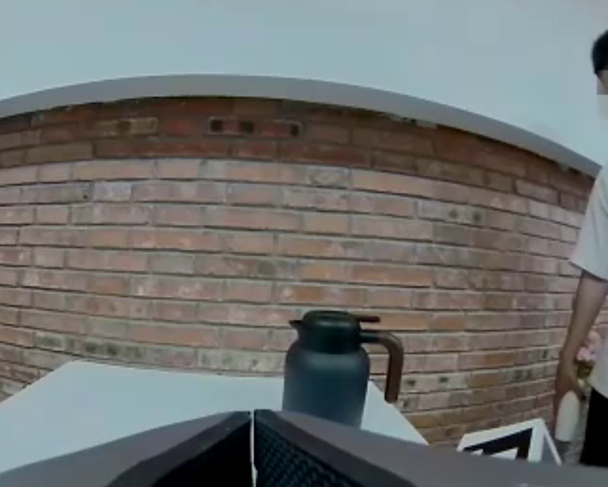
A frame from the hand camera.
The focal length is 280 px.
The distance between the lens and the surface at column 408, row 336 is 73 centimetres.
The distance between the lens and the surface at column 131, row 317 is 60 centimetres.
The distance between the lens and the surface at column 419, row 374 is 73 centimetres.
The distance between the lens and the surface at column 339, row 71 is 58 centimetres.
